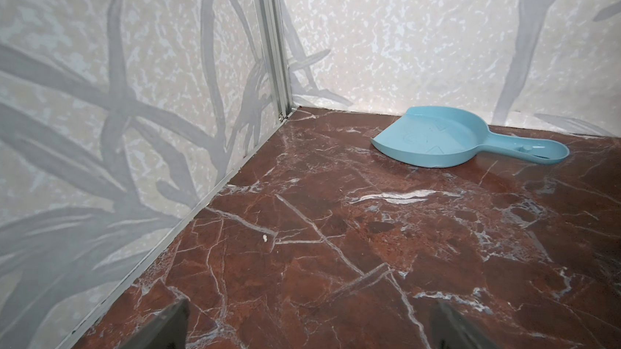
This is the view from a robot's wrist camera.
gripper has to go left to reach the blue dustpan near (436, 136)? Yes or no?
No
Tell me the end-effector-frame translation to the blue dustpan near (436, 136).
18.7 cm right; 2.5 cm down; 27.7 cm forward
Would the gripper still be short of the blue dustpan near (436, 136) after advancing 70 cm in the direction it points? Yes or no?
No
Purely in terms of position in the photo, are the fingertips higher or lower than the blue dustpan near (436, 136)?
Lower
